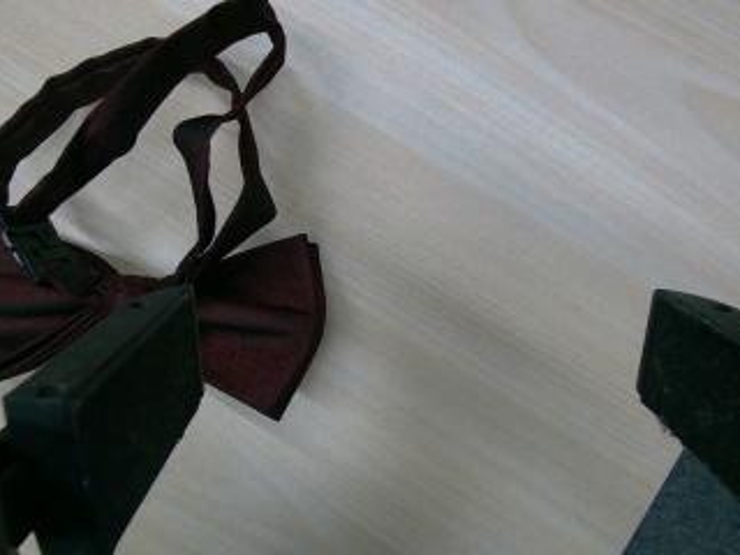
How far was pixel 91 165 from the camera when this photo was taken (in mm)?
149

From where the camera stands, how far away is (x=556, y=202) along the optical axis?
169mm

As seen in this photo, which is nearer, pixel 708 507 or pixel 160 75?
pixel 160 75

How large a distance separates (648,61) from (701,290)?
0.079 meters

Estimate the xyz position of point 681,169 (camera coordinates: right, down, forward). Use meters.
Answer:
(0.104, -0.036, 0.166)

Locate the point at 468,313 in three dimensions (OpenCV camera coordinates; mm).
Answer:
(33, 12, 169)

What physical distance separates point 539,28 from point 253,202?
0.378ft

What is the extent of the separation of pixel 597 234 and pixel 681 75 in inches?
2.41

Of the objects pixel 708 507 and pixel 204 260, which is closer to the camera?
pixel 204 260

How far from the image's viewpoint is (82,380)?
0.062m

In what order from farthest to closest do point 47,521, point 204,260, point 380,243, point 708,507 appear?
1. point 708,507
2. point 380,243
3. point 204,260
4. point 47,521

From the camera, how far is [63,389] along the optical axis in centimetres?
6.0

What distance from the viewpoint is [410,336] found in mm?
171

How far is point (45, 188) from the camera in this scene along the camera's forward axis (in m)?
0.147

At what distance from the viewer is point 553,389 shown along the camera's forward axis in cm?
16.6

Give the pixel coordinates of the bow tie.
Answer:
(135, 287)

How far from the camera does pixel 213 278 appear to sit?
0.522ft

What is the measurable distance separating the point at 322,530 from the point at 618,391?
0.359 ft
